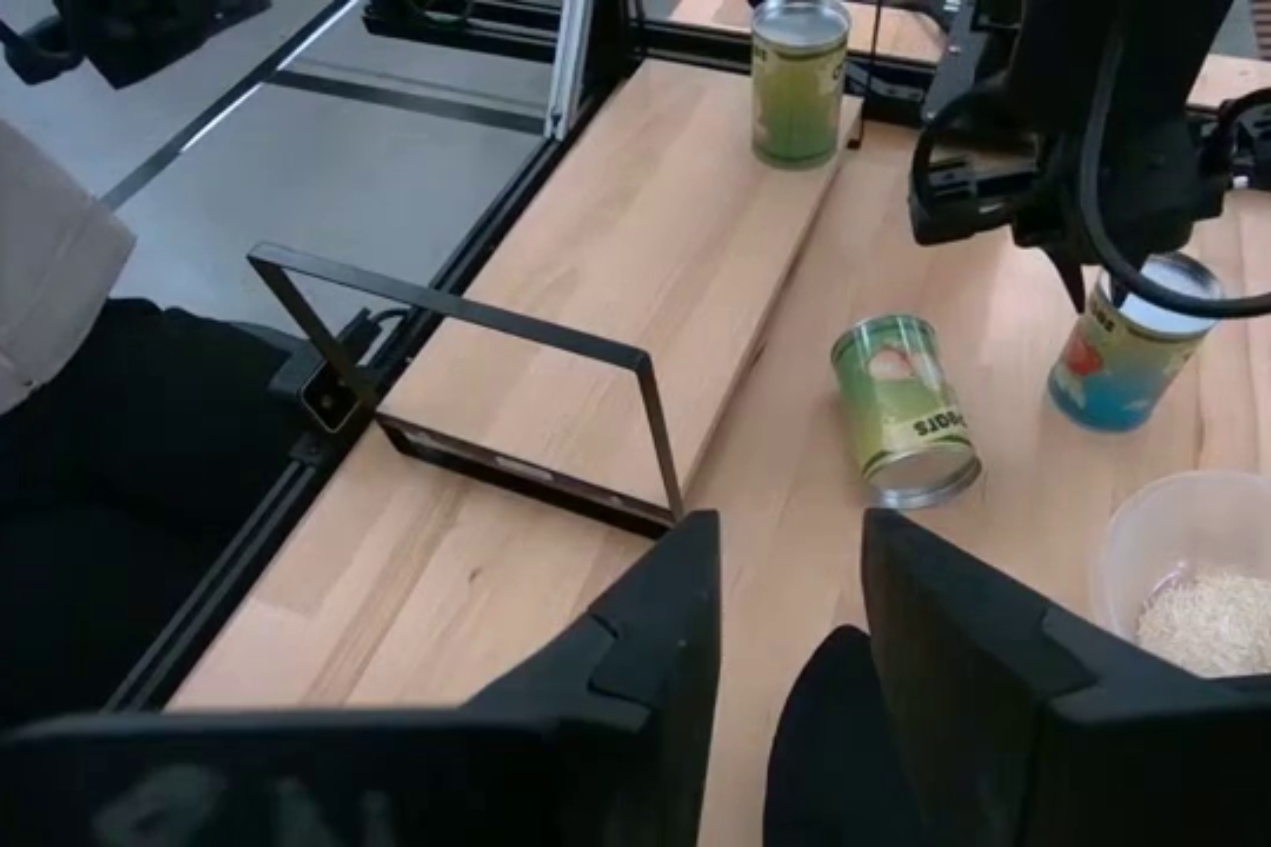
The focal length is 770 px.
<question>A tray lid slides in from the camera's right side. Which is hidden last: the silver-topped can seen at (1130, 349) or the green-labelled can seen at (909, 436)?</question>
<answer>the green-labelled can</answer>
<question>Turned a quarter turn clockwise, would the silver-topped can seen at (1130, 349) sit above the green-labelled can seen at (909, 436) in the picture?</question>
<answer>no</answer>
